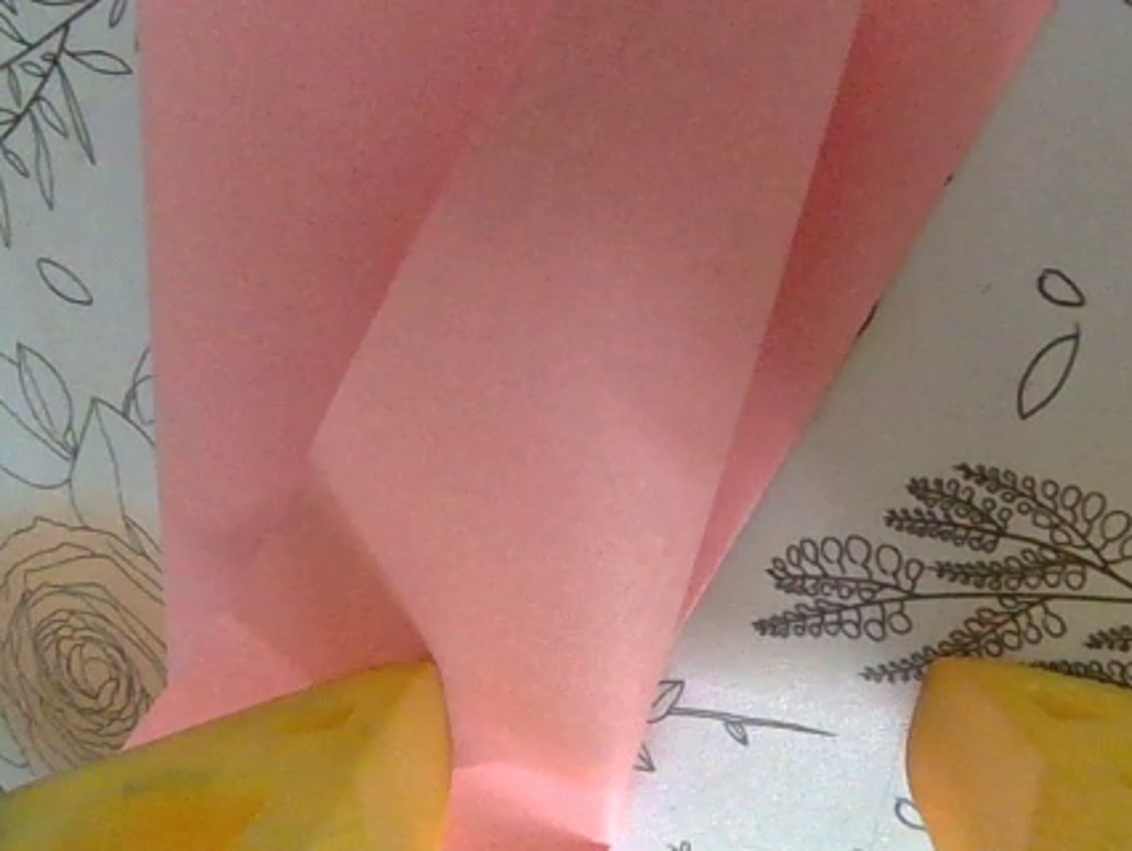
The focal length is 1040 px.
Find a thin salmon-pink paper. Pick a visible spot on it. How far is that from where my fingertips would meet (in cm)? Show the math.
Where the fingertips would meet: at (698, 708), depth ≈ 9.3 cm
Thin salmon-pink paper: at (532, 232), depth ≈ 8.2 cm
Ahead = object depth − fingertip depth = 8.2 − 9.3 = -1.1 cm
Right of the fingertips ≈ -1.3 cm
Down from the fingertips ≈ -4.2 cm
Distance = √(ahead² + right² + down²) = √((-1.1)² + (-1.3)² + (-4.2)²) = 4.5 cm
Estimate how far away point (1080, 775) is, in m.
0.068
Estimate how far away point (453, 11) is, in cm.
8.7
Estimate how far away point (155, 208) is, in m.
0.103
